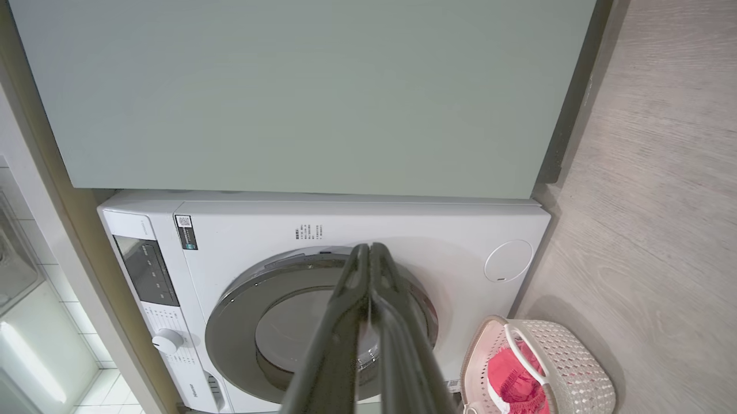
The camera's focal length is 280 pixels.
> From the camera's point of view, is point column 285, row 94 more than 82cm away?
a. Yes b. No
b
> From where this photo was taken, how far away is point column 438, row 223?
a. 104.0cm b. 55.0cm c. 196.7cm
b
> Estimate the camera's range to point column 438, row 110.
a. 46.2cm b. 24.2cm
a
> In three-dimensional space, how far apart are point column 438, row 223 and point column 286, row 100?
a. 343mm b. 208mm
a
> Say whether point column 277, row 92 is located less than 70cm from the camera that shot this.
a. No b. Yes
b
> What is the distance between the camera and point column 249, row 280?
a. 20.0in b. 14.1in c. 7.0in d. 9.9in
a
